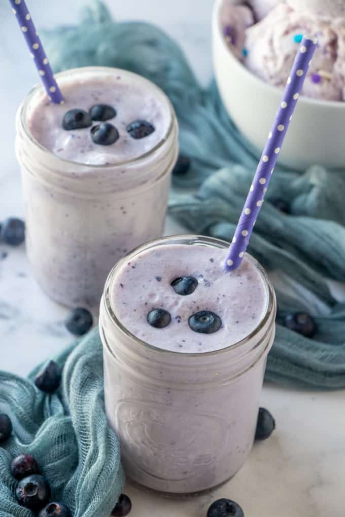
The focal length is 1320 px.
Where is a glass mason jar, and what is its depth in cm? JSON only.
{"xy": [182, 396], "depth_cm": 56.0}
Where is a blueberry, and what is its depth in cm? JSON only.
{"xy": [33, 492], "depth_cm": 59.0}
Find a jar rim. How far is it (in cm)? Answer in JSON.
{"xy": [187, 241], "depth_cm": 59.9}
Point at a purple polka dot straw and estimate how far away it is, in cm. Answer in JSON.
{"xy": [270, 154], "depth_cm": 55.0}
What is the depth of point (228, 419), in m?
0.58
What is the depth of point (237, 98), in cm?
74.8
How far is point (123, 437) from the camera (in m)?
0.60
